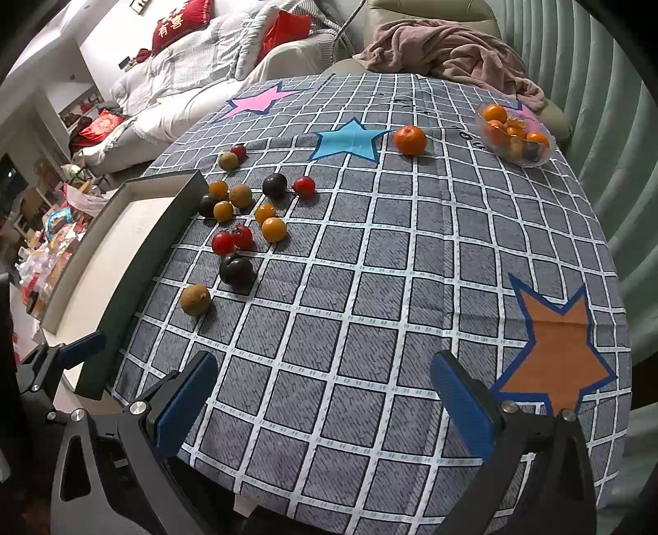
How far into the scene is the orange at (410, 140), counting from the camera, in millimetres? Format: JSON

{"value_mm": 239}

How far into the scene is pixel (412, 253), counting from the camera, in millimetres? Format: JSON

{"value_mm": 191}

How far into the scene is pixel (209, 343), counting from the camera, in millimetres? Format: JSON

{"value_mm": 182}

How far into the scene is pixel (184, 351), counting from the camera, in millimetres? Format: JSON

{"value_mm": 181}

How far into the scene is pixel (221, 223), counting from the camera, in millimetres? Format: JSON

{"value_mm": 247}

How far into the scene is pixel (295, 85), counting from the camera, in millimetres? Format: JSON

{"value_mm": 478}

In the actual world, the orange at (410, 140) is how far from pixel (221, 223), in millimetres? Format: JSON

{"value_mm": 226}

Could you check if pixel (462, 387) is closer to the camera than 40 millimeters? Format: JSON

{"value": false}

